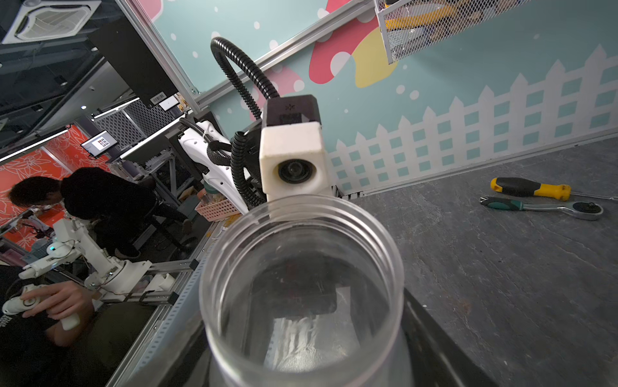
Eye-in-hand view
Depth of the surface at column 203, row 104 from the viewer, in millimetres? 646 mm
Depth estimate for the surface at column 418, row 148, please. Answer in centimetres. 61.5 cm
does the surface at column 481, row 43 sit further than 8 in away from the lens yes
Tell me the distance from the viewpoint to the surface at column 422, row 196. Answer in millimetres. 545 mm
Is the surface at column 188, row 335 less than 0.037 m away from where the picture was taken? no
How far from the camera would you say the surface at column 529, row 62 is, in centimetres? 46.0 cm
